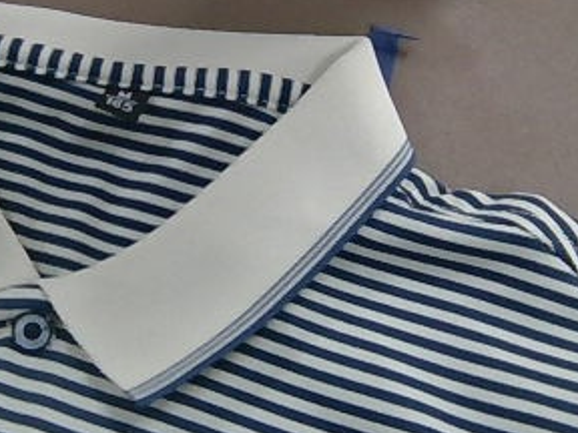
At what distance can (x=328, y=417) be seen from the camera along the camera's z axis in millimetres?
260

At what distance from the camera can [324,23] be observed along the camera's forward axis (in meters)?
0.313

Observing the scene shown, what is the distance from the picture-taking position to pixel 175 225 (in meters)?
0.274

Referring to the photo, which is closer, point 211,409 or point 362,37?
point 211,409

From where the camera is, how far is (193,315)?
261 mm

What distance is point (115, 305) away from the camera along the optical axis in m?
0.262

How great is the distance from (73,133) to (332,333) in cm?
10.2

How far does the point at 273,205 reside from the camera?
274 millimetres

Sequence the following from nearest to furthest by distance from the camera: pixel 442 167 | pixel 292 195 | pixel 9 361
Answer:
pixel 9 361 → pixel 292 195 → pixel 442 167

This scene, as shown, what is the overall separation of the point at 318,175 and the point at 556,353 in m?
0.083

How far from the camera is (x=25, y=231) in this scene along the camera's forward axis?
27.8 centimetres

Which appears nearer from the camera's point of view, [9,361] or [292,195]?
[9,361]

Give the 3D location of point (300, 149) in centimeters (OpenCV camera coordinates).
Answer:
(0.3, -2.0, 28.0)

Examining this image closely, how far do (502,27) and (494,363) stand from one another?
114mm

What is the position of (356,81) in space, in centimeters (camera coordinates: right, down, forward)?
(2.0, -4.2, 28.7)

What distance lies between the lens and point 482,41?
0.314 m

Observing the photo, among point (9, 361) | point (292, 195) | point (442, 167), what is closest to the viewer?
point (9, 361)

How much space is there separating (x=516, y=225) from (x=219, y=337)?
3.56 inches

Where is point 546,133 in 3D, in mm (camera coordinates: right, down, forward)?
(80, -26, 303)

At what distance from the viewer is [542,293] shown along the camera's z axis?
0.276m

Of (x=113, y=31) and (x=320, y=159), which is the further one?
(x=113, y=31)

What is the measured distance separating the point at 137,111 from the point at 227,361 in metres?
0.083
